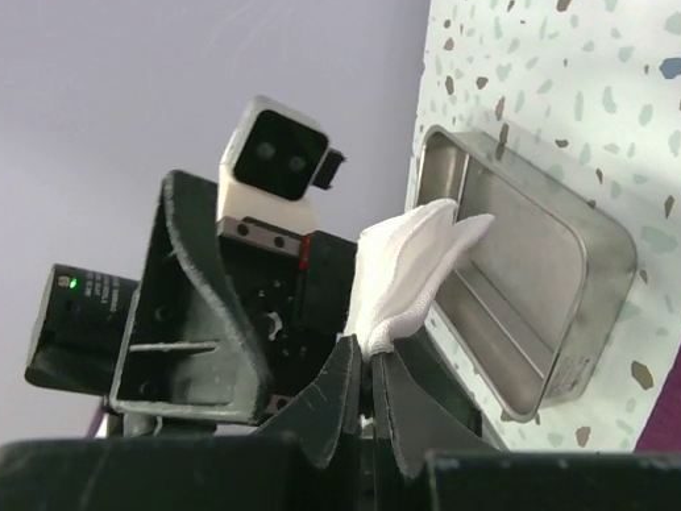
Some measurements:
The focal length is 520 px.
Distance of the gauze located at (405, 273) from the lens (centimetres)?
The estimated depth of the gauze located at (405, 273) from the camera is 13 cm.

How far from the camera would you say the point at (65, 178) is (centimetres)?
From where the picture was taken, the point at (65, 178) is about 58 cm away.

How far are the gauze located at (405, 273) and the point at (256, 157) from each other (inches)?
The real-world distance between the gauze located at (405, 273) and the point at (256, 157) is approximately 6 in.

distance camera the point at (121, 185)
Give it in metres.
From the lens, the point at (121, 185) is about 0.60 m away.

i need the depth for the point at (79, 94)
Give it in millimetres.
The camera sees the point at (79, 94) at a depth of 548 mm.

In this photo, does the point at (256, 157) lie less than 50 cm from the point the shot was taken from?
Yes

